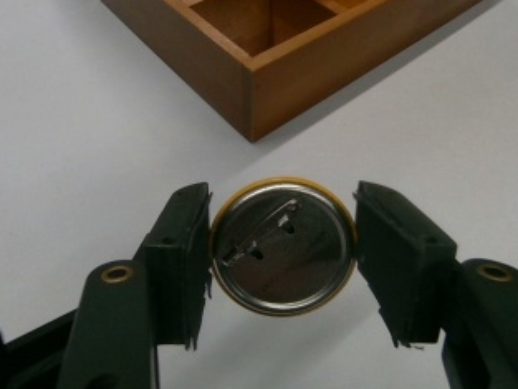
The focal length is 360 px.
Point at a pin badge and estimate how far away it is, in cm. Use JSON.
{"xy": [282, 244], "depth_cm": 9.6}
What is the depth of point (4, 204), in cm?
18.4
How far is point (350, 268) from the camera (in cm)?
9.7
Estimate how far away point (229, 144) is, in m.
0.204
